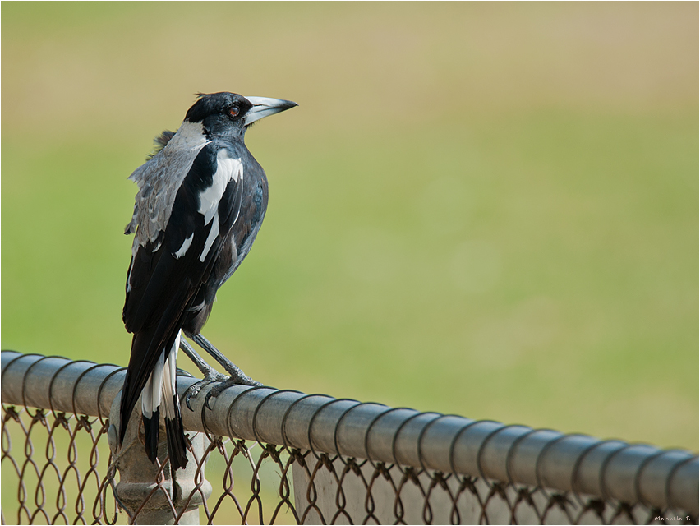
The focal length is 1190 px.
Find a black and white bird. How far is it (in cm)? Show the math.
Position in the image: (188, 253)
Edges: (149, 457), (224, 92)
Size in pixels = √((224 - 149)² + (457 - 92)²) = 373 px
True size ≈ 36.0 cm
Distance = focal length × true size / size in pixels = 1190 × 36.0 / 373 = 114.9 cm
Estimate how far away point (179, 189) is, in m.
1.16
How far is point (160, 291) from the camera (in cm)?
109.2
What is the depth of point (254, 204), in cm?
121.2
